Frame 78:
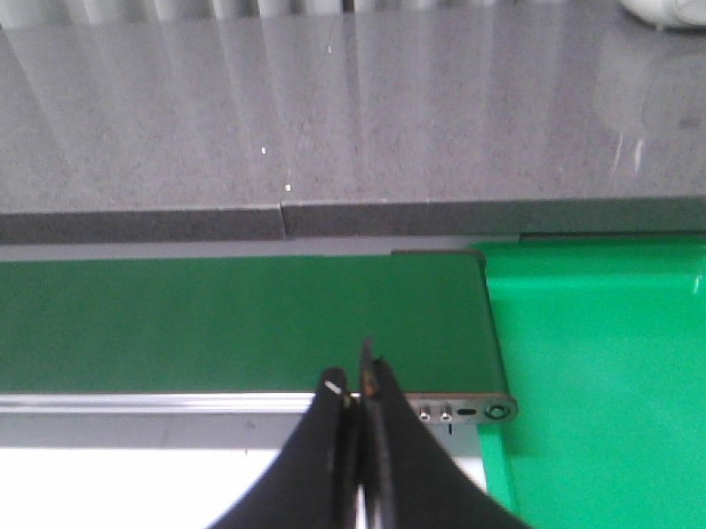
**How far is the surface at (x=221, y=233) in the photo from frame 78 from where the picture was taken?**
Estimated at 21.2 in.

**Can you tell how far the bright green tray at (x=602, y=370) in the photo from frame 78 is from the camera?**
Close to 18.4 in.

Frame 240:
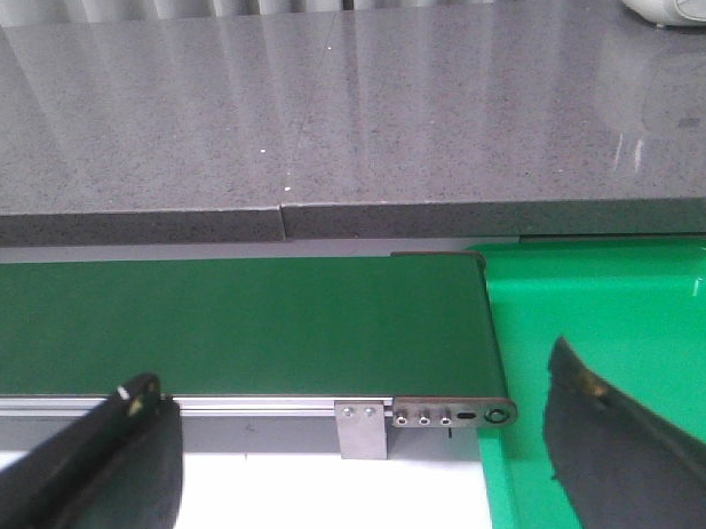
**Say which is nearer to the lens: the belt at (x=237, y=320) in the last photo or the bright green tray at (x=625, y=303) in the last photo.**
It's the belt.

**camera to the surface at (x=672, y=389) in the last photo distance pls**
Depth: 17.7 in.

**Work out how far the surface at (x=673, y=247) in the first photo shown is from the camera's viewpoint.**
Its depth is about 21.1 in.

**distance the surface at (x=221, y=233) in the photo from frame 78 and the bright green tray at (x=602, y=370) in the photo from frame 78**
14.0 in

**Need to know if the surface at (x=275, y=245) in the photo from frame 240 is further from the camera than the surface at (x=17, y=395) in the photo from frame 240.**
yep

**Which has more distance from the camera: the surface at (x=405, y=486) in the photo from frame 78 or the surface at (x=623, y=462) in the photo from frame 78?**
The surface at (x=623, y=462) in the photo from frame 78, it's more distant.

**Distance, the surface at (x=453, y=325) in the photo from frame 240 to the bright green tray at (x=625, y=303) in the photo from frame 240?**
About 8.0 in.

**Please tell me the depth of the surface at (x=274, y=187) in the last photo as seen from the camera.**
Around 21.4 in.

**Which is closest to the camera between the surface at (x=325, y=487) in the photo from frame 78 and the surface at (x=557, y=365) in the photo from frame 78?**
It's the surface at (x=325, y=487) in the photo from frame 78.

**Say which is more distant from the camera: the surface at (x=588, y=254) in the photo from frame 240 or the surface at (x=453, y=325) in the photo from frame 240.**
I'd go with the surface at (x=588, y=254) in the photo from frame 240.

